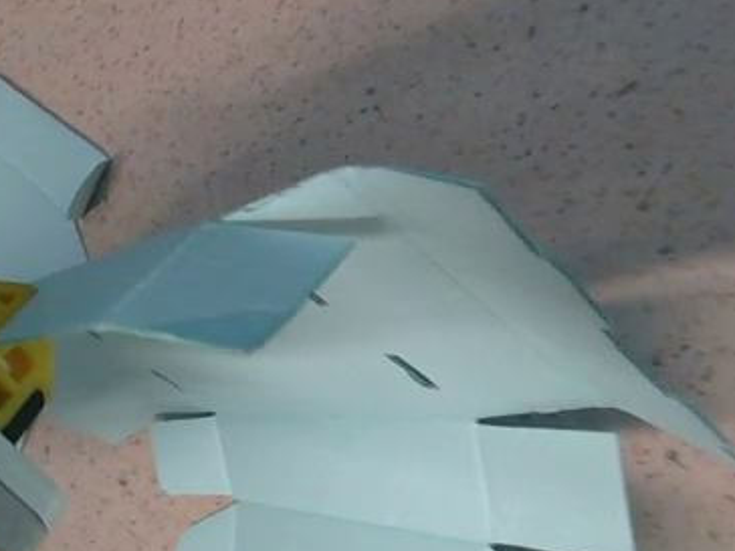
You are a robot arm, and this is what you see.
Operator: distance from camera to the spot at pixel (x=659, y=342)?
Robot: It's 26.8 cm away.
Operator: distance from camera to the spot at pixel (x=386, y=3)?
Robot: It's 35.7 cm away.
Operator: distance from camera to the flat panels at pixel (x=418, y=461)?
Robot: It's 27.9 cm away.
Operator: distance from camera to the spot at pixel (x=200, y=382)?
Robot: It's 31.3 cm away.
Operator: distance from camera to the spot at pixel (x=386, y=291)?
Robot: It's 18.9 cm away.
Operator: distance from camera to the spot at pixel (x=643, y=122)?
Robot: It's 28.7 cm away.
